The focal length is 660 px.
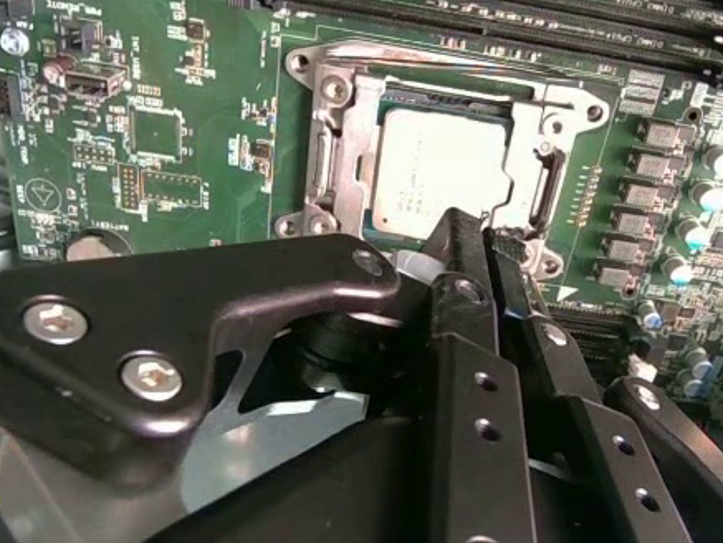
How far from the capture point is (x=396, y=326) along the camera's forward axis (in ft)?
0.372

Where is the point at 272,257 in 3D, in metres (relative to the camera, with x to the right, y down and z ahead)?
(-0.014, -0.002, 0.103)

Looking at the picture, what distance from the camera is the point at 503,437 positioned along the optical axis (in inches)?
3.20

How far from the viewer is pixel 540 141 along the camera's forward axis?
20.5cm

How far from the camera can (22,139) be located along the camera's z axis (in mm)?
227

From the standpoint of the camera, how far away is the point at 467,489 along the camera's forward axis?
71mm

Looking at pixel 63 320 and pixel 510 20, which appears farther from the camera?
pixel 510 20

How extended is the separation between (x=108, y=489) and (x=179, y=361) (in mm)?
15

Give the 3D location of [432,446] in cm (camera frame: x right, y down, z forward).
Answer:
(0.9, 2.1, 7.8)

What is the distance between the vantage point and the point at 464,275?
0.420 ft

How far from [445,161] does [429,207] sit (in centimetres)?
1.7

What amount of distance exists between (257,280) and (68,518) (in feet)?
0.133

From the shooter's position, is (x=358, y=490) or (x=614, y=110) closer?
(x=358, y=490)

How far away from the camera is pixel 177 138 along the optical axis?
221mm

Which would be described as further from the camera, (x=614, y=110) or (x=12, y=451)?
(x=614, y=110)

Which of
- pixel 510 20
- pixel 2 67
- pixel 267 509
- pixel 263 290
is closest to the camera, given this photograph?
pixel 267 509

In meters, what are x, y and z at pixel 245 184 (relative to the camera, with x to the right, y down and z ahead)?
(-0.039, -0.029, 0.227)

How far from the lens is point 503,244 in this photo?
15.5 cm

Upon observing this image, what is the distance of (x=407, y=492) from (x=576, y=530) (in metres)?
0.022

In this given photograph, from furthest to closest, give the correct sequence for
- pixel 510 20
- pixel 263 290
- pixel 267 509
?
pixel 510 20 → pixel 263 290 → pixel 267 509

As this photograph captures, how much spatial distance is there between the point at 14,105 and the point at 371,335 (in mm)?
167

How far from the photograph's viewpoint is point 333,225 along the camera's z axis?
224 millimetres

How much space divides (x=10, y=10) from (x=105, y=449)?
0.184m
